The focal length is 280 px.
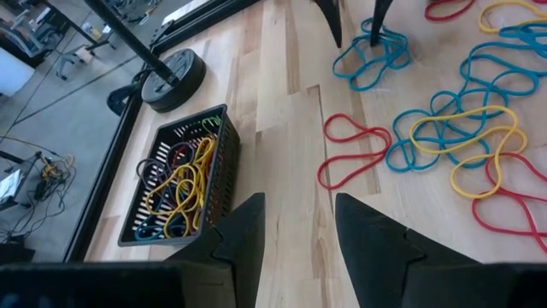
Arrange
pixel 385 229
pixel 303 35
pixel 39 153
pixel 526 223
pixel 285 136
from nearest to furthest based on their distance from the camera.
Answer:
pixel 385 229 → pixel 526 223 → pixel 285 136 → pixel 303 35 → pixel 39 153

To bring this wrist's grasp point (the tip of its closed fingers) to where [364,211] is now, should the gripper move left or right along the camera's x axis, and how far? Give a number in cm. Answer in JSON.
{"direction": "right", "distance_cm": 1.8}

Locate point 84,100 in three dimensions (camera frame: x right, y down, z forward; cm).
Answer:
(-218.9, -63.9, 313.0)

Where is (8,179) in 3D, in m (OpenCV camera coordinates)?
(-2.508, 0.212, 2.568)

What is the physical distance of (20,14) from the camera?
343.1cm

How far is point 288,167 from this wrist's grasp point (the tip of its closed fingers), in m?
0.19

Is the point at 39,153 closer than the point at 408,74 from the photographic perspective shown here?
No

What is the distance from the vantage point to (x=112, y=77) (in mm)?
3100

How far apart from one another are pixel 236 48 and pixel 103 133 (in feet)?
8.26

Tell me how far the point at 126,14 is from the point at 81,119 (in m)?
1.64

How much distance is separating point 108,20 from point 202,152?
29.3cm

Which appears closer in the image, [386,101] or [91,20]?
[386,101]

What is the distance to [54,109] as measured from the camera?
345.6cm

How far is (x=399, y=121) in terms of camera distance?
26.0 centimetres

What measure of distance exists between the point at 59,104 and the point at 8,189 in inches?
55.21

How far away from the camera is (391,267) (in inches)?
2.56

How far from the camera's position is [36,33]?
11.821 feet

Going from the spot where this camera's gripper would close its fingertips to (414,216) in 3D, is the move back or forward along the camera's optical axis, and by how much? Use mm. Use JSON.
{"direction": "forward", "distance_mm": 104}

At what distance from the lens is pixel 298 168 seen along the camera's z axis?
0.29 meters

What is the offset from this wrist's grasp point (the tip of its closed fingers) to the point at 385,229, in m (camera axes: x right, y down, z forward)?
(0.019, 0.000, -0.036)

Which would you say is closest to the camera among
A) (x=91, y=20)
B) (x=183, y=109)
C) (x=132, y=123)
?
(x=183, y=109)

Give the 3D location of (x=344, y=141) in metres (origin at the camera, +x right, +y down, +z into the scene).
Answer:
(0.069, -0.015, 0.277)

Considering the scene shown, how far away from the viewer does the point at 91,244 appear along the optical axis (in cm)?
39.1

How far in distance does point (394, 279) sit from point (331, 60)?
32.4 centimetres

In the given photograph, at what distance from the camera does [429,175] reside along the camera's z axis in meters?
0.22

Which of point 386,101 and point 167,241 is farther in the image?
point 386,101

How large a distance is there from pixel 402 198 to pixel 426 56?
157 millimetres
